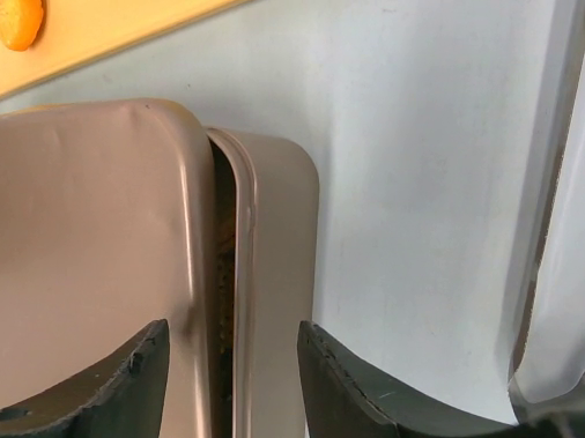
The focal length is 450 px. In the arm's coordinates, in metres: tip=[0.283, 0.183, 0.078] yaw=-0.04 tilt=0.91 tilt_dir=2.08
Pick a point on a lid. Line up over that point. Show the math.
Lid: pixel (58, 229)
Where the gripper would land: (232, 330)
Gap right in the image ≈ -0.078 m
Gap up in the image ≈ 0.032 m
Image right, in the arm's axes = (cos(yaw), sin(yaw)) = (cos(-0.04), sin(-0.04)) = (0.999, -0.040)
Image up, in the arm's axes = (-sin(yaw), cos(yaw)) = (0.040, 0.999)
Move = gap right * image right + gap up * image up = -0.078 * (0.999, -0.040) + 0.032 * (0.040, 0.999) = (-0.077, 0.035) m
Target = tip + move = (0.283, 0.183) + (-0.077, 0.035) = (0.206, 0.218) m
Distance to move = sqrt((-0.077)^2 + 0.035^2) = 0.085 m
Lined up to begin with (within 0.02 m)? 0.085 >= 0.02, so no
